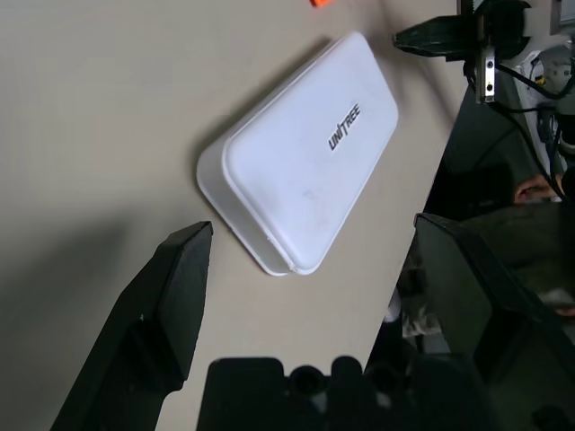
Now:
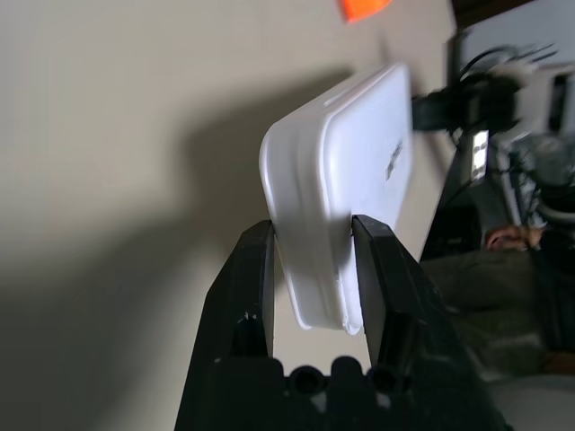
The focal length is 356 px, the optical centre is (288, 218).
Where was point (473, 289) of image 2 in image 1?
[502, 247]
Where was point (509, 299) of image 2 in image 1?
[540, 253]
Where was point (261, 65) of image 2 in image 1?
[230, 61]
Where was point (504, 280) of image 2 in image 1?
[534, 235]
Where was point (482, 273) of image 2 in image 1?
[511, 230]
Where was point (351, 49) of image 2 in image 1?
[326, 28]
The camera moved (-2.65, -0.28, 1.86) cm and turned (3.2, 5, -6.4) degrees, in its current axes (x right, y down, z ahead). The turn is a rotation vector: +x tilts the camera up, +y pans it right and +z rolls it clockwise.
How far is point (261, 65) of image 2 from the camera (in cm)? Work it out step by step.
Same point in image 1: (230, 61)
Lens distortion: small
With the camera's turn undone = (230, 61) rotated by (-3.2, -5, 6.4) degrees = (216, 75)
Shift in x = 216 − 261 = -45 px
Pixels from centre = 216 − 288 = -72 px
Depth = (focal length × move right − pixels from centre × move ahead) / shift = (356 × (-2.65) − (-72) × 1.86) / (-45) = (-943.4 − (-133.92)) / (-45) = -809.48 / (-45) = 18.0 cm
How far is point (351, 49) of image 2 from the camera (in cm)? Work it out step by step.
Same point in image 1: (326, 28)
Lens distortion: small
With the camera's turn undone = (326, 28) rotated by (-3.2, -5, 6.4) degrees = (313, 58)
Shift in x = 313 − 351 = -38 px
Pixels from centre = 313 − 288 = 25 px
Depth = (focal length × move right − pixels from centre × move ahead) / shift = (356 × (-2.65) − 25 × 1.86) / (-38) = (-943.4 − 46.5) / (-38) = -989.9 / (-38) = 26.1 cm
